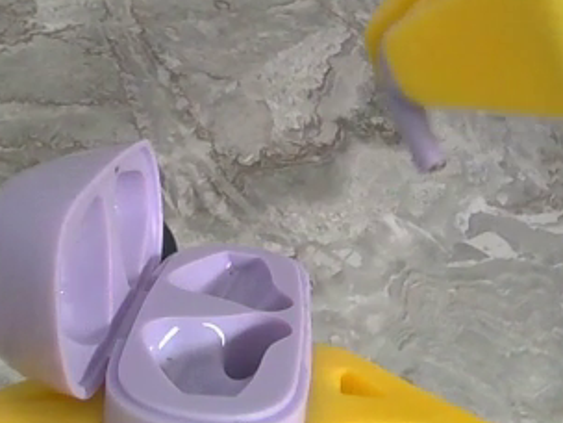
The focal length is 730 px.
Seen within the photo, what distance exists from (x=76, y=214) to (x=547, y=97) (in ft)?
0.292

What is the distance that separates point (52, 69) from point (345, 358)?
33.2 centimetres

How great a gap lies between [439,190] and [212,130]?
0.155 metres

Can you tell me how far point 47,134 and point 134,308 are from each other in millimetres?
284

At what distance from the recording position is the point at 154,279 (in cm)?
9.5

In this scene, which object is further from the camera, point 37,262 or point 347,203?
point 347,203

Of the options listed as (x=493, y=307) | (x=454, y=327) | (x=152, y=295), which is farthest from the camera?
(x=493, y=307)

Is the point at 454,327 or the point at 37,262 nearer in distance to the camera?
the point at 37,262

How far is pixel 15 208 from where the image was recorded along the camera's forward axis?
0.071 m

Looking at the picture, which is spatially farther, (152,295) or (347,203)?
(347,203)

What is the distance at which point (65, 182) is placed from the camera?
0.246 feet

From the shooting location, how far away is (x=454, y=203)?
471 mm

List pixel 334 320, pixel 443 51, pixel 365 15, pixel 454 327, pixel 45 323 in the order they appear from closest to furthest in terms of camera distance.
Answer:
pixel 45 323, pixel 443 51, pixel 334 320, pixel 454 327, pixel 365 15

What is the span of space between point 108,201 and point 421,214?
37.7cm

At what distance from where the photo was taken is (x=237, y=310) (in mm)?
86

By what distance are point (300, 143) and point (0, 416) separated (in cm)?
37.4

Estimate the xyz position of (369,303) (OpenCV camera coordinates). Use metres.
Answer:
(0.043, 0.045, 0.382)

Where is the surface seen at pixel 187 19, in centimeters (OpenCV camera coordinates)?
(-6.1, -12.6, 46.6)

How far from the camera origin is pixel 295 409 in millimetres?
70

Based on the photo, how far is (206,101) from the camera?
0.423 m

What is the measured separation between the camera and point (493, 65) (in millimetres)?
130

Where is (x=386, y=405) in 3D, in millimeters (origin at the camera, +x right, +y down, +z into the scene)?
(10, 20, 79)

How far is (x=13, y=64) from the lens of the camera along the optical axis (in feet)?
1.208
